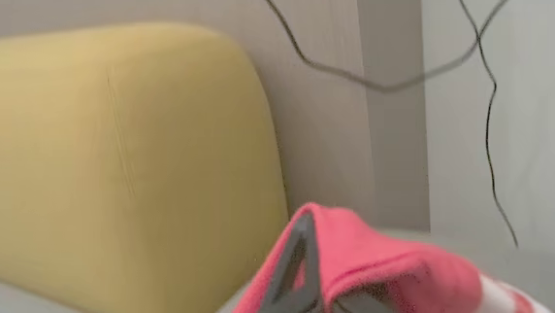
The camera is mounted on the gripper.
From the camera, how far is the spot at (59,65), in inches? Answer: ~24.5 inches
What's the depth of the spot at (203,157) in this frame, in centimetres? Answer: ~65.1 centimetres
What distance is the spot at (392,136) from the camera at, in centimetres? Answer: ~76.6 centimetres
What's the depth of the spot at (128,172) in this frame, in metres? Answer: ~0.584 metres
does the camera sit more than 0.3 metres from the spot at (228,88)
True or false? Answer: True
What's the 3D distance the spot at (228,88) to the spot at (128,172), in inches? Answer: ~7.3 inches
